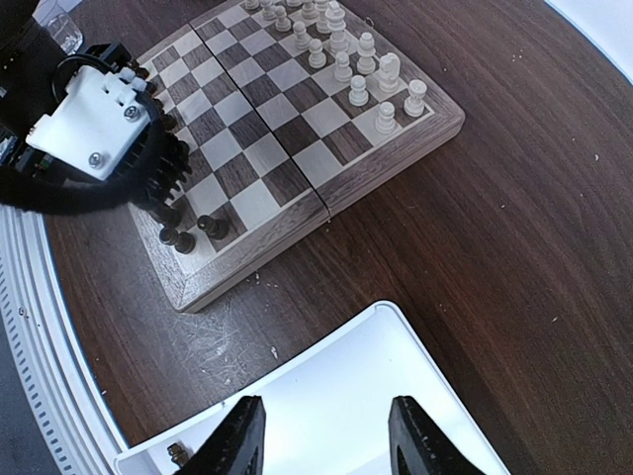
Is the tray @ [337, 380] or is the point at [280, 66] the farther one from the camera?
point at [280, 66]

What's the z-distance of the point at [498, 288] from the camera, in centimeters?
24.1

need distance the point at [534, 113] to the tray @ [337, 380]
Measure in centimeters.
30.7

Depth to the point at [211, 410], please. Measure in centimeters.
20.3

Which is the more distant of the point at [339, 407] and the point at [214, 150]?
point at [214, 150]

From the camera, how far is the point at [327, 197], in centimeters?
24.6

